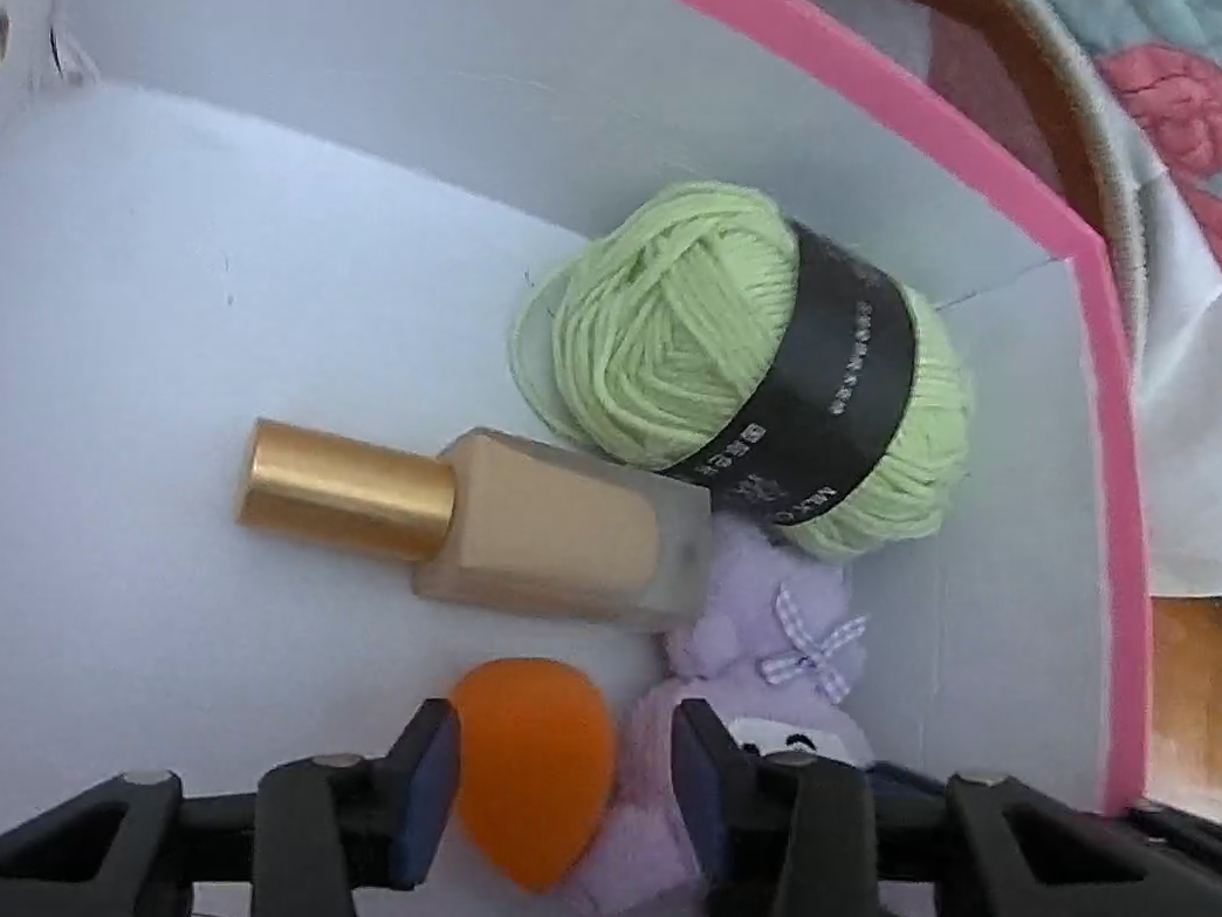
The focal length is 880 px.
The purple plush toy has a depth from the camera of 0.215 m.
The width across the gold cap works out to 0.022 m.
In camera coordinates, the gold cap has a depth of 0.175 m.
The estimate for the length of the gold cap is 0.044 m.
